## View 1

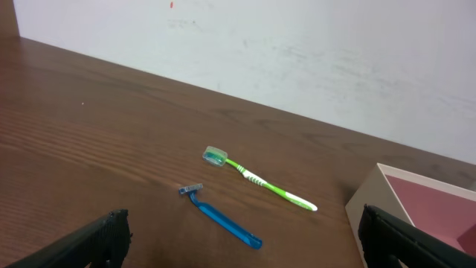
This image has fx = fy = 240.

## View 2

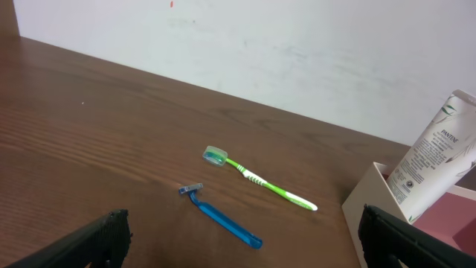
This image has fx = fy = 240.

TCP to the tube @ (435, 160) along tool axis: 13 centimeters.
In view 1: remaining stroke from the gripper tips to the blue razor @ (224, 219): 14 centimeters.
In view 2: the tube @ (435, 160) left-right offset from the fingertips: 20 centimeters right.
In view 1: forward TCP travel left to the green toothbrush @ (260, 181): 22 centimeters.
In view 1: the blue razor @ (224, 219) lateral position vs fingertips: 2 centimeters left.
